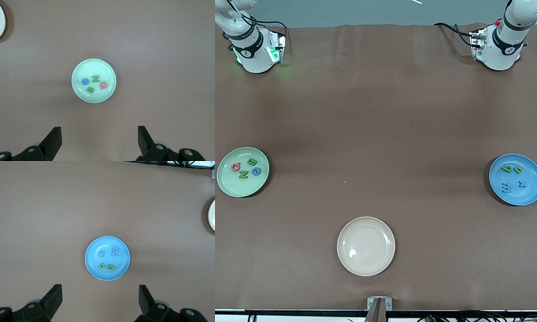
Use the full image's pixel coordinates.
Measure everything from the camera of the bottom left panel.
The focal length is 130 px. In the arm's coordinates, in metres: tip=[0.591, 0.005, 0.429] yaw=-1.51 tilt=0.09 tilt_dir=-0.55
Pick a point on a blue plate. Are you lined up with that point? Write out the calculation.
Blue plate: at (92, 265)
Spot straight below the gripper: (101, 255)
Offset right in the picture ≈ -0.043 m
Offset up in the picture ≈ -0.045 m
Picture right, in the arm's axes = (cos(yaw), sin(yaw)) = (cos(-1.51), sin(-1.51)) = (0.061, -0.998)
Picture up, in the arm's axes = (-sin(yaw), cos(yaw)) = (0.998, 0.061)
Move = offset right × picture right + offset up × picture up = -0.043 × (0.061, -0.998) + (-0.045) × (0.998, 0.061) = (-0.048, 0.040) m
New position = tip + move = (0.591, 0.005) + (-0.048, 0.040) = (0.543, 0.045) m
Distance to move = √((-0.048)² + 0.040²) = 0.062 m
Lined up (within 0.02 m)? 0.062 ≥ 0.02, so no
